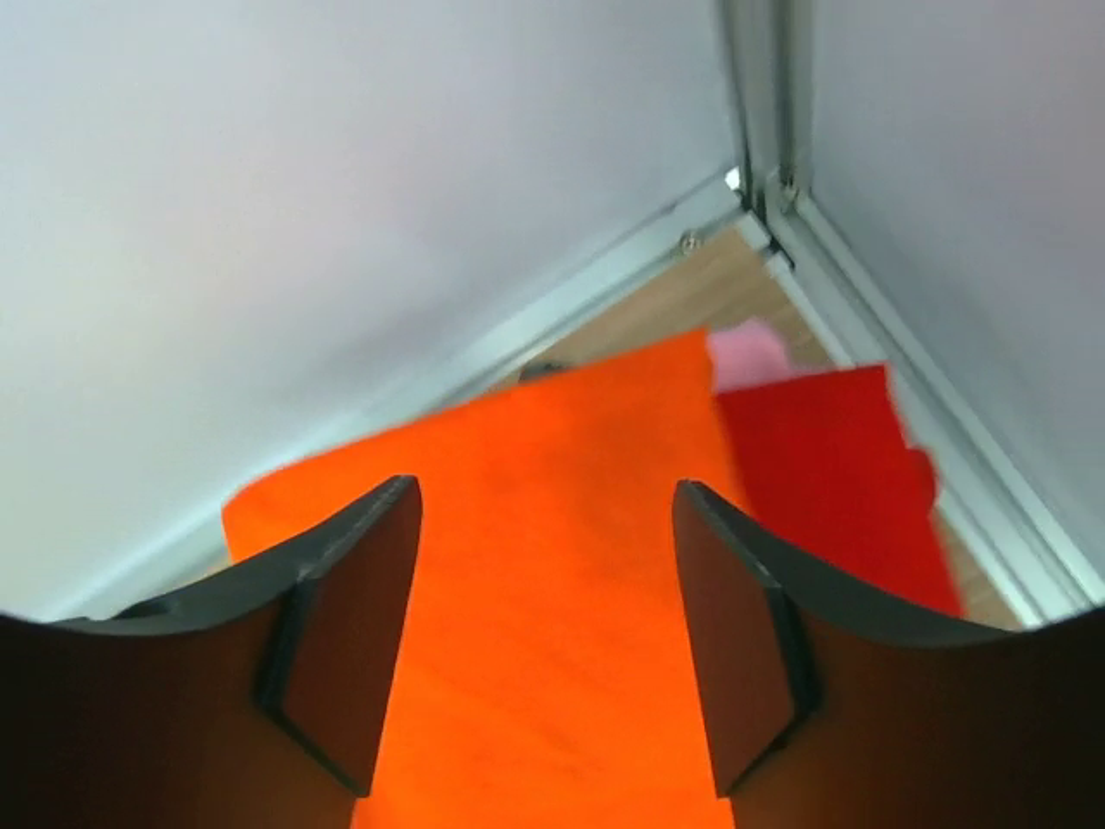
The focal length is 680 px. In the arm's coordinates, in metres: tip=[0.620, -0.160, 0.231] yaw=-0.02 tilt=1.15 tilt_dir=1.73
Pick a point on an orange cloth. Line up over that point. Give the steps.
Orange cloth: at (543, 708)
Going straight down, the gripper lands at: (651, 529)
Offset right in the image ~ -0.043 m
Offset up in the image ~ -0.064 m
Image right, in the arm's axes = (cos(yaw), sin(yaw)) = (cos(-0.02), sin(-0.02)) = (1.000, -0.020)
Image up, in the arm's axes = (-sin(yaw), cos(yaw)) = (0.020, 1.000)
Move = offset right * image right + offset up * image up = -0.043 * (1.000, -0.020) + (-0.064) * (0.020, 1.000) = (-0.044, -0.063) m
New position = tip + move = (0.620, -0.160) + (-0.044, -0.063) = (0.576, -0.223) m
Distance to move = sqrt((-0.044)**2 + (-0.063)**2) = 0.077 m
Lined up before moving (within 0.02 m)? 0.077 >= 0.02, so no
